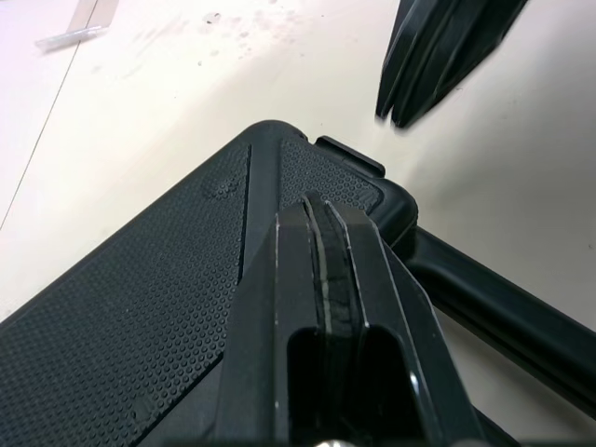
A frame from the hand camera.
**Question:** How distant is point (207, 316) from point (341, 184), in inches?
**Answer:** 2.3 inches

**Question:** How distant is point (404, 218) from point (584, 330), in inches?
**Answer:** 2.5 inches

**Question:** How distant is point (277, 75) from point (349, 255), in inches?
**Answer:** 8.5 inches

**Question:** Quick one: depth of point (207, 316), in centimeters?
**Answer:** 9.2 centimeters or so.

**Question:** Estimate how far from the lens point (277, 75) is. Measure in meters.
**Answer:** Point (277, 75) sits about 0.251 meters away.

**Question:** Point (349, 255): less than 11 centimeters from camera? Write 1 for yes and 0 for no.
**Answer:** 1

